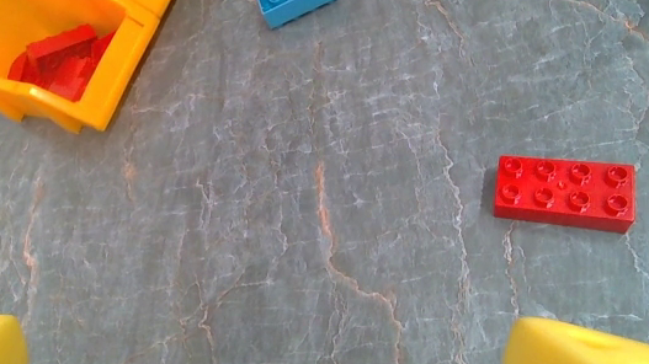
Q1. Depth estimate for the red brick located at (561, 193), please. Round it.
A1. The red brick located at (561, 193) has a depth from the camera of 10 in.

